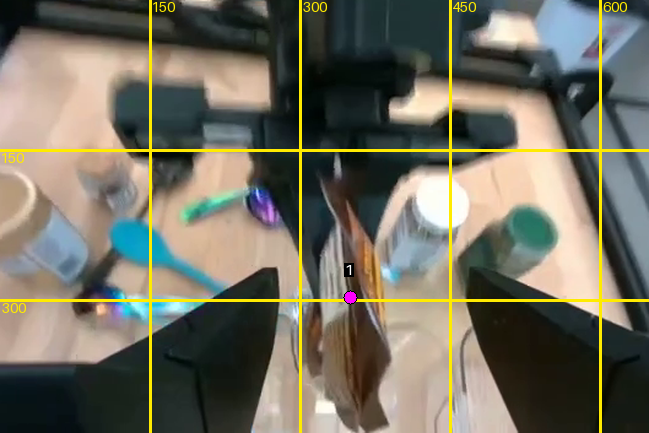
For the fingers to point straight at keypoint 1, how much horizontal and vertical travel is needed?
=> 0.2 inches left, 0.6 inches down
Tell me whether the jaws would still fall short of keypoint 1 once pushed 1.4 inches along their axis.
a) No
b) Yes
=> a) No
